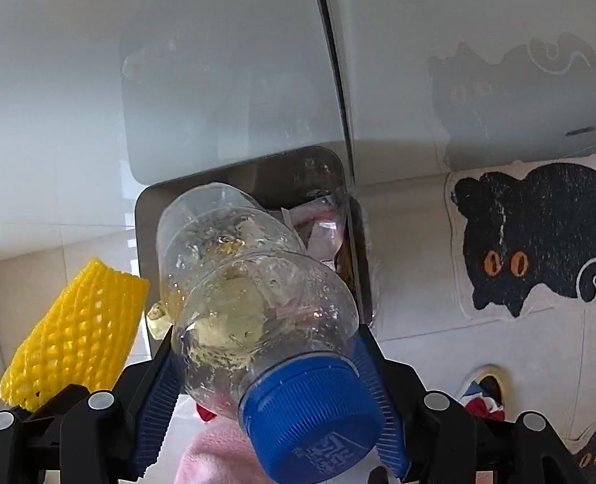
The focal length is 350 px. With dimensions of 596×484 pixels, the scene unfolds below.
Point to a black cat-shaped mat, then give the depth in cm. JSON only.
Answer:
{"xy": [552, 237], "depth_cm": 55.4}

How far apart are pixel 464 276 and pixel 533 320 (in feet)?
0.598

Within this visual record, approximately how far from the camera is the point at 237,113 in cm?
18.5

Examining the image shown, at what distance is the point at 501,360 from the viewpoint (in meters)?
0.577

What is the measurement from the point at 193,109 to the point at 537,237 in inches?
25.55

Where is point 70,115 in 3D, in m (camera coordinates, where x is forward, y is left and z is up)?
(0.132, 0.105, 0.060)

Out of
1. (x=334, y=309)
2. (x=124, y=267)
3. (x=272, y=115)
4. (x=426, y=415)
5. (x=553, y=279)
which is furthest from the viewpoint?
(x=124, y=267)

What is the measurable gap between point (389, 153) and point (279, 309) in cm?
29.9

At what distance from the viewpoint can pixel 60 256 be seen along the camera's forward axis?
738 millimetres

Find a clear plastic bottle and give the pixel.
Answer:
[248, 294]

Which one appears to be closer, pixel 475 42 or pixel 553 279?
pixel 475 42

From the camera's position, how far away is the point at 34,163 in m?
0.172

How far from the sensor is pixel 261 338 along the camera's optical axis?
0.282 ft

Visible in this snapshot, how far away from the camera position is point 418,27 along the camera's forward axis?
0.116 m

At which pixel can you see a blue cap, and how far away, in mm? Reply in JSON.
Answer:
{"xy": [311, 426], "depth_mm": 65}

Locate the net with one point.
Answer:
(82,335)

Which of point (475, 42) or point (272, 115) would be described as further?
point (272, 115)

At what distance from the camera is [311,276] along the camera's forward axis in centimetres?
9.6

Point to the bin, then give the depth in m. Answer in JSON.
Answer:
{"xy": [145, 214], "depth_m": 0.303}

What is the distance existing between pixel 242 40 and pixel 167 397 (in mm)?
123

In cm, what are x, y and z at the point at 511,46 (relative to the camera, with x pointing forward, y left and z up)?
(12.9, -10.7, 9.4)

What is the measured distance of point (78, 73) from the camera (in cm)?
10.1
